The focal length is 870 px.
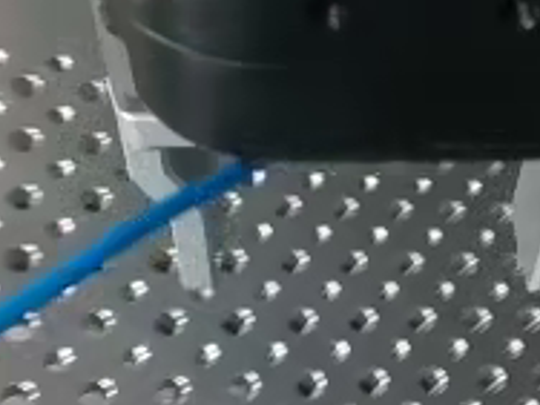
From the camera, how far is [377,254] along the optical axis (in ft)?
0.920

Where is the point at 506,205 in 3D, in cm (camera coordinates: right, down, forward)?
(8.4, 0.1, 30.5)

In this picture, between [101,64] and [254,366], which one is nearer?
[254,366]

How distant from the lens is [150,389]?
0.783 ft

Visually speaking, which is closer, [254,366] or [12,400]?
[12,400]

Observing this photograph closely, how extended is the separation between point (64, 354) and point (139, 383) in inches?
0.84

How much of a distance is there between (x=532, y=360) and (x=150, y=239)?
12.7 cm

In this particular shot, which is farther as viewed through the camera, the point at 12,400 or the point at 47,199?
the point at 47,199

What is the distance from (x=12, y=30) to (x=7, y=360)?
0.112 meters

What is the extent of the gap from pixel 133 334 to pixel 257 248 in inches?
1.89

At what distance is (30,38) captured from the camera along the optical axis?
286mm

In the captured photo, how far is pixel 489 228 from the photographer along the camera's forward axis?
0.298 m

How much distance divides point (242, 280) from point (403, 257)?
0.183ft

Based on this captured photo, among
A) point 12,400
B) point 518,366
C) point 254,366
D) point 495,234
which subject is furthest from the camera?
point 495,234

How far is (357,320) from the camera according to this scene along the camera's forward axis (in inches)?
10.60

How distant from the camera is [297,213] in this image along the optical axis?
0.280 metres

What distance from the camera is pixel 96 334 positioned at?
24.2cm

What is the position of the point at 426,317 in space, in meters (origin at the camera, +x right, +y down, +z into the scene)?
(0.050, 0.037, 0.275)

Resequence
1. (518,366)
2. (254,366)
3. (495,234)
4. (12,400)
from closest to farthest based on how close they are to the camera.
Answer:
(12,400) → (254,366) → (518,366) → (495,234)

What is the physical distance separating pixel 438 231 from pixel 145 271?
0.329 feet

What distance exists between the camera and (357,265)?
27.6 cm

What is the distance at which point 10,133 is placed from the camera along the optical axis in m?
0.267

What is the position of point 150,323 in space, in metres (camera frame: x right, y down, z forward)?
(-0.034, 0.034, 0.248)
